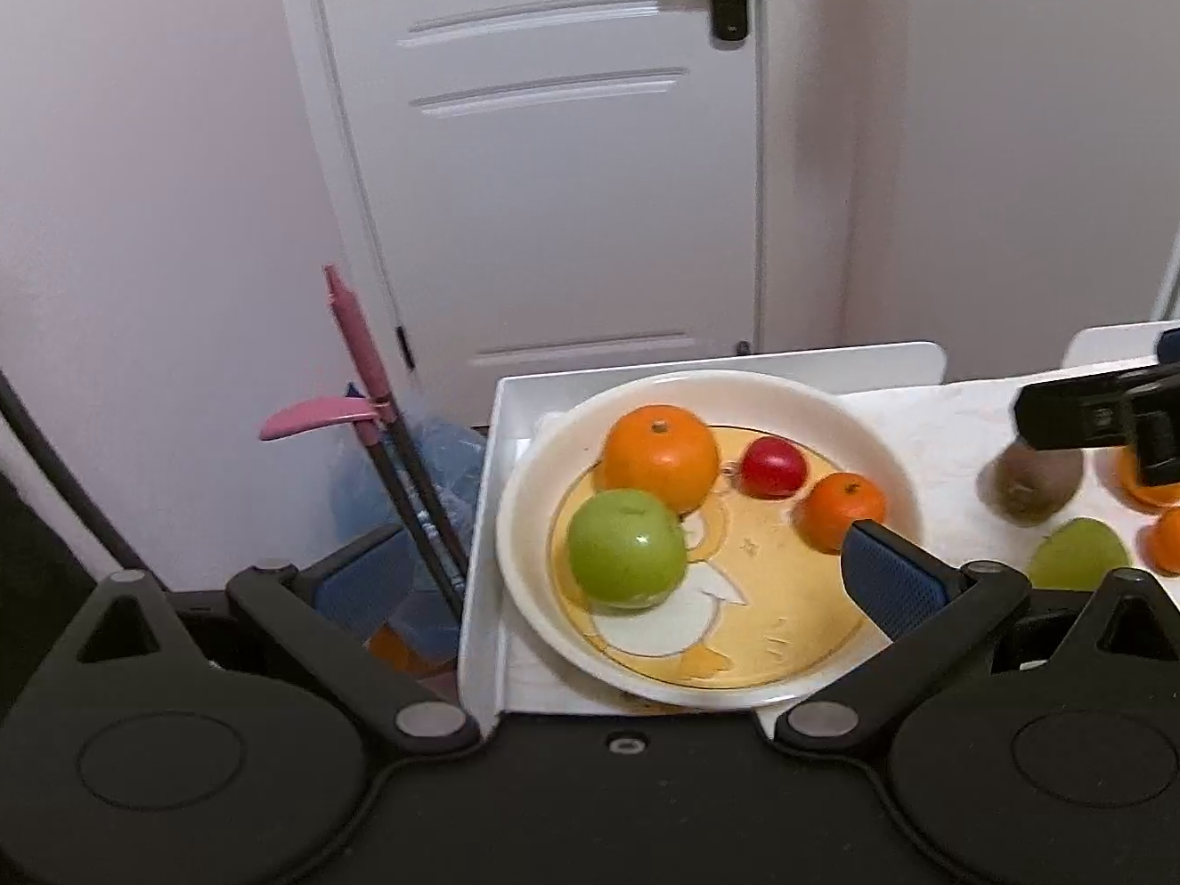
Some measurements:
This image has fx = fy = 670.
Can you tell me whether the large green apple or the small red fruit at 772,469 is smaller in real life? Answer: the small red fruit
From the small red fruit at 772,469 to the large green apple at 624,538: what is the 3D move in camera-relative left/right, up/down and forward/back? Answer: 7.4 cm left, 1.9 cm down, 6.2 cm back
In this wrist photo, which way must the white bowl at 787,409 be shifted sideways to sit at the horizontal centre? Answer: left
